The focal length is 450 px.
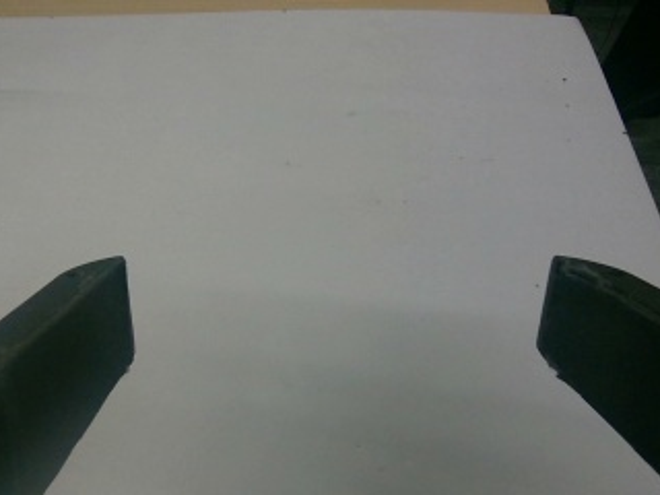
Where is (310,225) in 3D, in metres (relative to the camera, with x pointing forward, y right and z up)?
(0.206, -0.009, 0.010)

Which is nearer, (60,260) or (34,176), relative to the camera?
(60,260)

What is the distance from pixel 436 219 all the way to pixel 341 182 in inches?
1.94

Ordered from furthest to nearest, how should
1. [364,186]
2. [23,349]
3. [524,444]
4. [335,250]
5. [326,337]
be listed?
[364,186] → [335,250] → [326,337] → [524,444] → [23,349]

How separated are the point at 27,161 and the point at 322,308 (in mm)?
196

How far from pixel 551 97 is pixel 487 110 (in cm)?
3.6

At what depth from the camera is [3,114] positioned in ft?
0.897

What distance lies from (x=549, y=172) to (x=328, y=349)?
0.139 meters

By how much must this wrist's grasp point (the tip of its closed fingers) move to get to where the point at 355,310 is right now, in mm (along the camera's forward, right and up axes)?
(66, 11, -16)

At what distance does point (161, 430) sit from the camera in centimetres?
15.1

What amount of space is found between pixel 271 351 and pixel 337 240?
5.9cm

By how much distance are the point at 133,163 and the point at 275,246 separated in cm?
10.2

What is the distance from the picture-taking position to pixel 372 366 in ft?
0.541

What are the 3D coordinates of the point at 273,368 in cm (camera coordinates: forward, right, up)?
(16.5, -2.1, -4.5)

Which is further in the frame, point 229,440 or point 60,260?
point 60,260

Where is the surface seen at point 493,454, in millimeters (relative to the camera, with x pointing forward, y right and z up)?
(146, 52, -66)

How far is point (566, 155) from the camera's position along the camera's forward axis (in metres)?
0.228

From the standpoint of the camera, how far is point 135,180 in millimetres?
229

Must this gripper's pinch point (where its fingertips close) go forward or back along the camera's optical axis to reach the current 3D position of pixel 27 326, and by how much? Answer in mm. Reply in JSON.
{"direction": "back", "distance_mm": 49}

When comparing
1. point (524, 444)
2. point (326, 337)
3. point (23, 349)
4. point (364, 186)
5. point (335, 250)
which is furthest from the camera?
point (364, 186)

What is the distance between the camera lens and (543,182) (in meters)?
0.219

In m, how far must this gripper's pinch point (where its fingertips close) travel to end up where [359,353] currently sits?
0.065

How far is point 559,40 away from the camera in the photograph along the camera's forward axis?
0.945ft

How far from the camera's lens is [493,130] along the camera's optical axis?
24.2cm

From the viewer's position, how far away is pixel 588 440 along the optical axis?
149 mm

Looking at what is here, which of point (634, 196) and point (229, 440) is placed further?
point (634, 196)

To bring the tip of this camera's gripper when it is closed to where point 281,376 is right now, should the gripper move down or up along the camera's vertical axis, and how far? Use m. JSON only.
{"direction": "down", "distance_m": 0.039}
